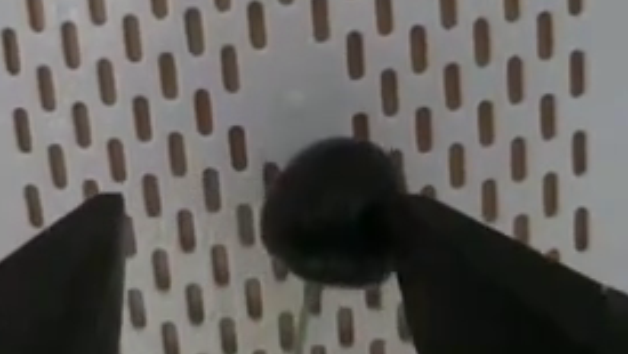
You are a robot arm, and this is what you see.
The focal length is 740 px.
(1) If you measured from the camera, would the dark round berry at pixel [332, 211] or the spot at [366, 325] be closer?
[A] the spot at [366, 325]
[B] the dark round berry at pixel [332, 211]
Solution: B
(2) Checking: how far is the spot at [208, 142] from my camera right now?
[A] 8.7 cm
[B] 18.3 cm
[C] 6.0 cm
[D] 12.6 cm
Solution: D
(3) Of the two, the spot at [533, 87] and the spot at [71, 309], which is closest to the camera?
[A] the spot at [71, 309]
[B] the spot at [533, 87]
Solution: A
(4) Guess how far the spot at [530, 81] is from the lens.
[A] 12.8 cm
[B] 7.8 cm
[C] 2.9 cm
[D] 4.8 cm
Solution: A
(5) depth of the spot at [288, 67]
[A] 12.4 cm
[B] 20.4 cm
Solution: A
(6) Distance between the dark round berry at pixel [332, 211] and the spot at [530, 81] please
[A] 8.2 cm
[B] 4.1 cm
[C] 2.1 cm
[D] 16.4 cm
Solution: B
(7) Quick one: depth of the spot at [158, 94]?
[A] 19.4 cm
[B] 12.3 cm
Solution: B
